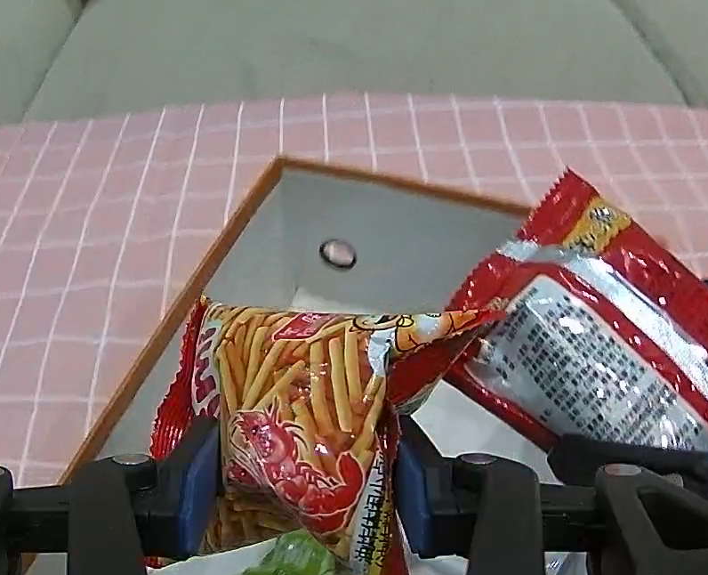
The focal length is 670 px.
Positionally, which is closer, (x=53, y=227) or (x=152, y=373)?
(x=152, y=373)

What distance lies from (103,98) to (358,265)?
0.391m

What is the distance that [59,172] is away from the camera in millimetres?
529

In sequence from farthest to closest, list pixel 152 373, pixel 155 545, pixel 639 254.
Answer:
pixel 152 373 > pixel 639 254 > pixel 155 545

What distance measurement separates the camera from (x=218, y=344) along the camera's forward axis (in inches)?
5.89

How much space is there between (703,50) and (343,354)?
2.346 feet

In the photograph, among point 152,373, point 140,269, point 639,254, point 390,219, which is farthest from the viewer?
point 140,269

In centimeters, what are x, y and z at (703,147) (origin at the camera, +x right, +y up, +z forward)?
(31.5, 12.3, 52.7)

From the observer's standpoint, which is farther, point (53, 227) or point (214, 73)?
point (214, 73)

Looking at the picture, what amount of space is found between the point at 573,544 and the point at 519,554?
0.022m

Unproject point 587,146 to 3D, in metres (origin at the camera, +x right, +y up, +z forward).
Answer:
(0.198, 0.117, 0.528)

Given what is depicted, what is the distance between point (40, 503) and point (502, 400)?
119mm

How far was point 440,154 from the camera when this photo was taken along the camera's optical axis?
0.527m

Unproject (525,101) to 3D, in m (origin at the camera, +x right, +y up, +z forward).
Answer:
(0.155, 0.165, 0.567)

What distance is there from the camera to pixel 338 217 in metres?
0.369

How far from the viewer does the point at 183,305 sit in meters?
0.287

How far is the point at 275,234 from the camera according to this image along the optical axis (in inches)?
14.53

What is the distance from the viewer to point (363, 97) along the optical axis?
0.577 meters

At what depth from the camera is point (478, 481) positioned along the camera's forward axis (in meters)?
0.105

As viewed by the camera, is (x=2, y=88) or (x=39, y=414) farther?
(x=2, y=88)

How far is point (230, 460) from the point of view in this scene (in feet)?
0.440

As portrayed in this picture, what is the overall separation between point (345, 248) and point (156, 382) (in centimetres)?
15.0

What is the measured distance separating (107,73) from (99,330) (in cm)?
37.1
